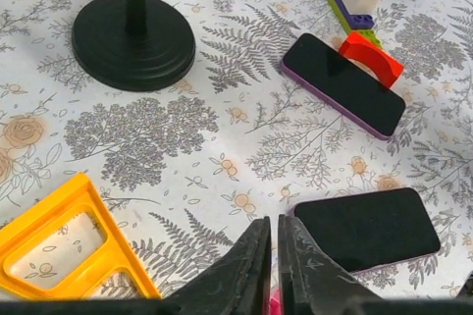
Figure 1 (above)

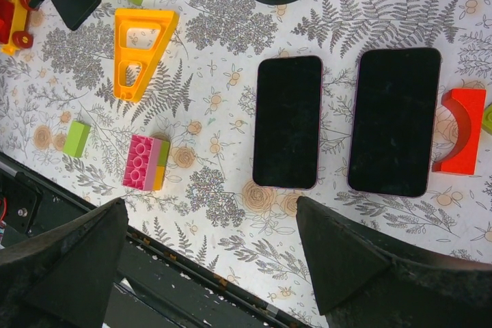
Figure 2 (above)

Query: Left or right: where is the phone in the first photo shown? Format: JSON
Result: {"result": "right"}
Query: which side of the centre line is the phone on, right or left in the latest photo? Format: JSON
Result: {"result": "right"}
